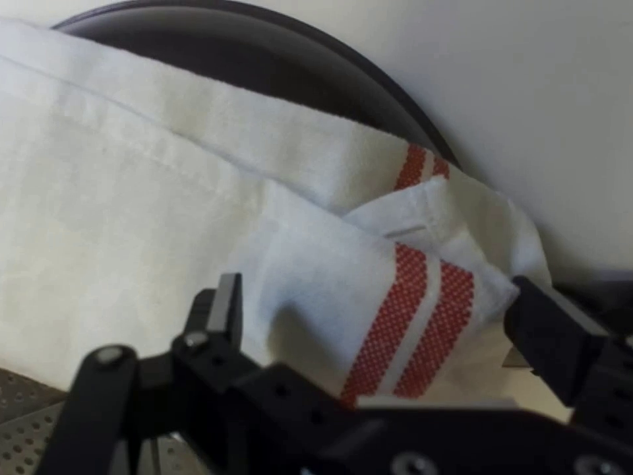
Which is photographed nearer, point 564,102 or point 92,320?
point 92,320

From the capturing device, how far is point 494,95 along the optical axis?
0.246m

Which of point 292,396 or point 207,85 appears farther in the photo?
point 207,85

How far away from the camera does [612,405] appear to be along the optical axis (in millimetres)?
94

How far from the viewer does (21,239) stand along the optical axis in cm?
20.0

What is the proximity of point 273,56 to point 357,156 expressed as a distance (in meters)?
0.078

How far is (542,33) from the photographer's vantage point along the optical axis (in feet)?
0.785

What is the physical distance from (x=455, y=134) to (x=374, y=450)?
20.5cm

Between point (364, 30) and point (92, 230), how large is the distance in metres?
0.159

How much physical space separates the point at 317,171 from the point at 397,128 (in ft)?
0.205

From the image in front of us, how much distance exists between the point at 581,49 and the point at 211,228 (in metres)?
0.196

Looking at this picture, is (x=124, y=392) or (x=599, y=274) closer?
(x=124, y=392)

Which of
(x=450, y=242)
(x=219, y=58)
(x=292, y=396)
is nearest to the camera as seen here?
(x=292, y=396)

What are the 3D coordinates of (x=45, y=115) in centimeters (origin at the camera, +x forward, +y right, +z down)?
(19.2, -11.2, -5.1)

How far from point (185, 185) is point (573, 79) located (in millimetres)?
193

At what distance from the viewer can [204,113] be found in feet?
0.626

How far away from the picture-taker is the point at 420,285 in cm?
16.1

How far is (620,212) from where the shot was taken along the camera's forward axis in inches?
10.20

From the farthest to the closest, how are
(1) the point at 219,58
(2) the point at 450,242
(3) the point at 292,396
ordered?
(1) the point at 219,58 > (2) the point at 450,242 > (3) the point at 292,396

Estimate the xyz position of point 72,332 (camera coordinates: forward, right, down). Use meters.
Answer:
(0.203, -0.106, 0.041)

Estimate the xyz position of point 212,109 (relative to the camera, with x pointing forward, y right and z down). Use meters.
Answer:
(0.191, -0.042, -0.051)

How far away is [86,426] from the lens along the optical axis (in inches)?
3.27

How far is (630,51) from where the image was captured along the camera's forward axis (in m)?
0.241
